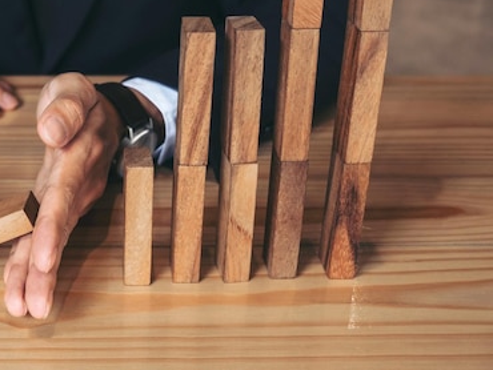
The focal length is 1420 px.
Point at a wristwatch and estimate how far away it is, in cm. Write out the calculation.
Position in the image: (129, 119)
Edge pixels: (116, 83), (152, 152)
Span in pixels = sqrt((152 - 116)**2 + (152 - 83)**2) = 78 px
Physical span ~ 4.8 cm
Distance = focal length * physical span / span in pixels = 1420 * 4.8 / 78 = 87.4 cm
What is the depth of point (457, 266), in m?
0.760
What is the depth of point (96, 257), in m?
0.769
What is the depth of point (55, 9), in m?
1.179
